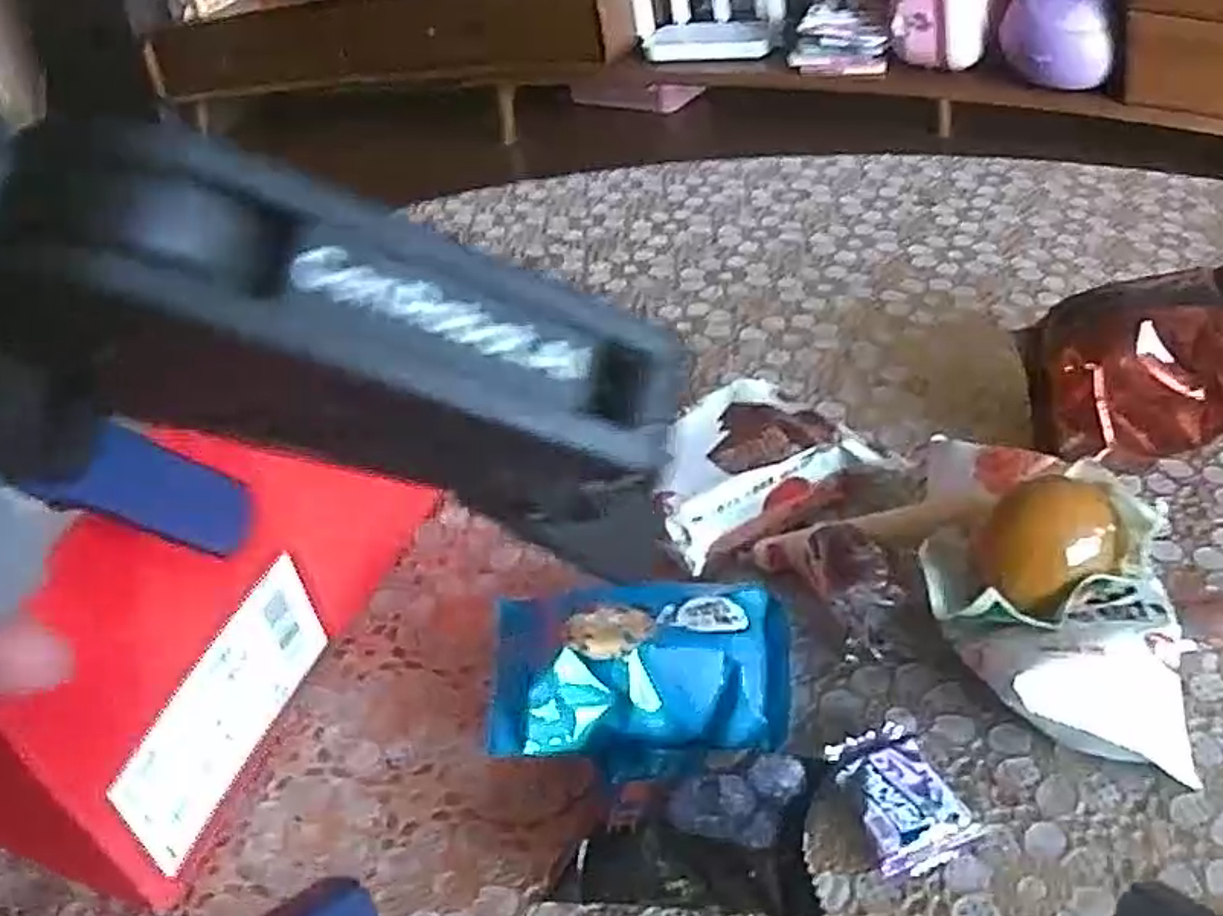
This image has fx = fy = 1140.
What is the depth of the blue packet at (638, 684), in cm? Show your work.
True size ≈ 7.9 cm
Opposite edges: (494, 684), (790, 684)
Apparent size = 790 − 494 = 296 px
Depth = focal length × true size ÷ apparent size = 1140 × 7.9 ÷ 296 = 30.4 cm
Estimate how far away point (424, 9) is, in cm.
175.5
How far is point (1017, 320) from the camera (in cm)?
46.2
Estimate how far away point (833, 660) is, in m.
0.337
